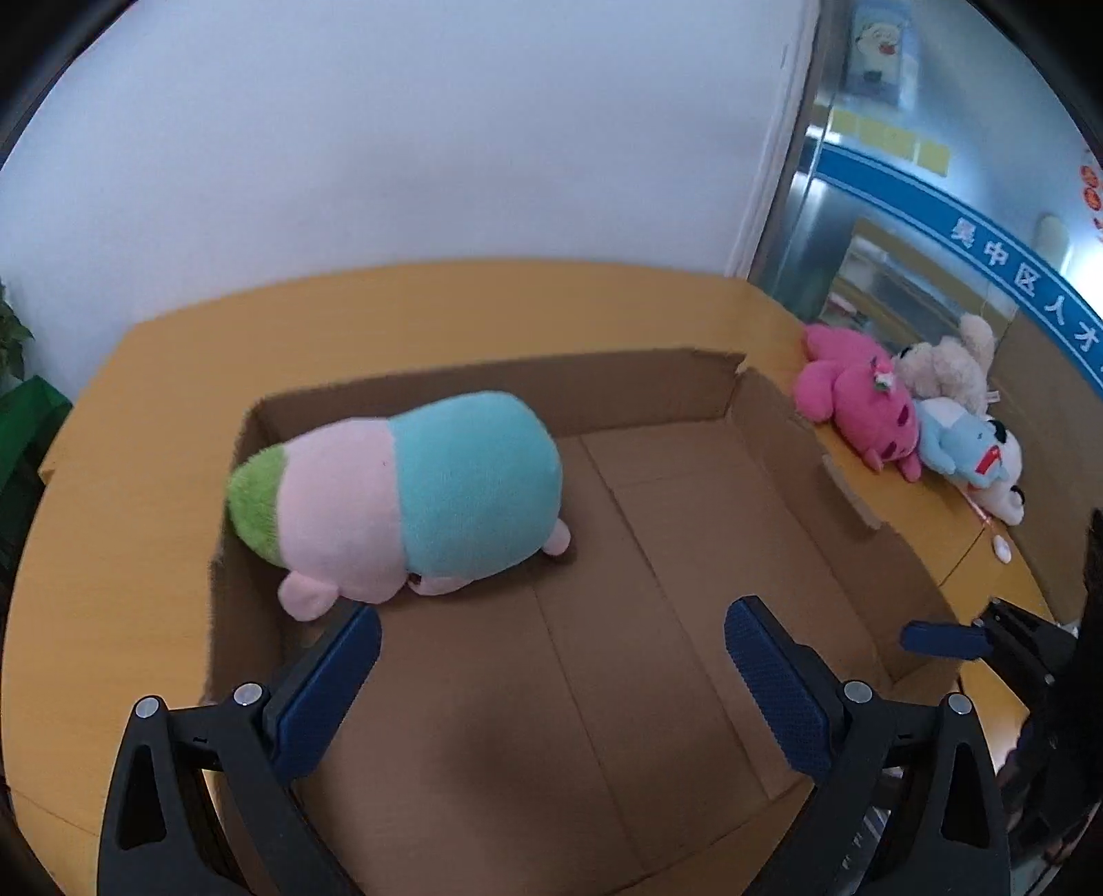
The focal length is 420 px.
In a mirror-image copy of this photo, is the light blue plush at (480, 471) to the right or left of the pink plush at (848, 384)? Right
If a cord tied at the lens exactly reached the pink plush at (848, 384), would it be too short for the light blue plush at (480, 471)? No
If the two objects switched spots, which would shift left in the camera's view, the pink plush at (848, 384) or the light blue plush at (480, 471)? The pink plush
